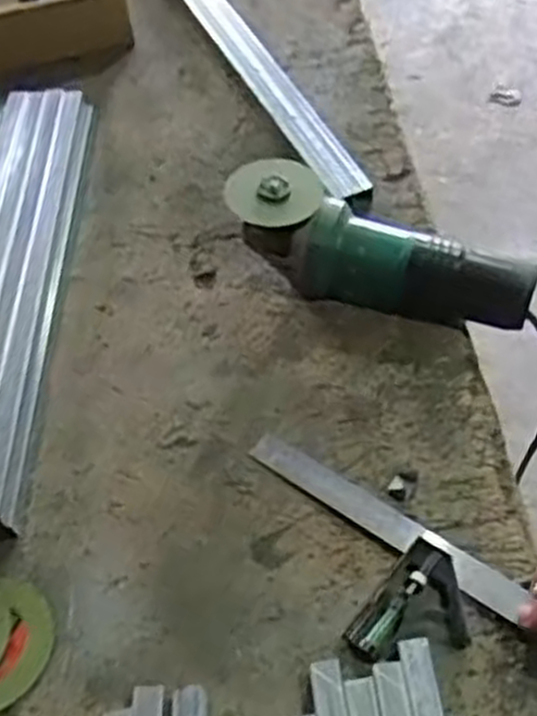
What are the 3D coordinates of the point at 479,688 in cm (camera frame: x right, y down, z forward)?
(14.2, 22.2, 54.1)

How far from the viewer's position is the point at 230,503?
65.3 centimetres

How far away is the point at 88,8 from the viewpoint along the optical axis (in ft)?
3.341

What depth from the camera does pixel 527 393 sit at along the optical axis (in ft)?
5.055

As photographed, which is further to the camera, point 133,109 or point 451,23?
point 451,23

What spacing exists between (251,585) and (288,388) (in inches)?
7.03

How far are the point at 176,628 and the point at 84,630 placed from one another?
68 mm

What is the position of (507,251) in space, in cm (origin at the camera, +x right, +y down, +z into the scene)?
(50.5, -22.3, 178.9)

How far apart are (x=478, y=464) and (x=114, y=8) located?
27.66 inches

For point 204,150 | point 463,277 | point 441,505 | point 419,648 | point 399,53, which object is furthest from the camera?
point 399,53

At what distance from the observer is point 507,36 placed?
218.5 centimetres

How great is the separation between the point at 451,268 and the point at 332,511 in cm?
22.8

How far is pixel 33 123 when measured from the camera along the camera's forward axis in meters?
0.906

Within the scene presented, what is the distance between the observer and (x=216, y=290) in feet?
2.598

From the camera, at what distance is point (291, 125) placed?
35.19 inches

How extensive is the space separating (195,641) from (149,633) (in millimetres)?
34

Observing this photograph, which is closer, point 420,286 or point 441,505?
point 441,505

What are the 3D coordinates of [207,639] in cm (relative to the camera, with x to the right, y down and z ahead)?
(-4.4, 20.0, 58.7)

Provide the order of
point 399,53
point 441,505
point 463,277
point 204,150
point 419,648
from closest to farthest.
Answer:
point 419,648 → point 441,505 → point 463,277 → point 204,150 → point 399,53

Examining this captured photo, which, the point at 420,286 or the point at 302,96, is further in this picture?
the point at 302,96

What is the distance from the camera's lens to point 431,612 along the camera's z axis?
574 millimetres

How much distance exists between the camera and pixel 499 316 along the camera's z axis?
2.330 feet
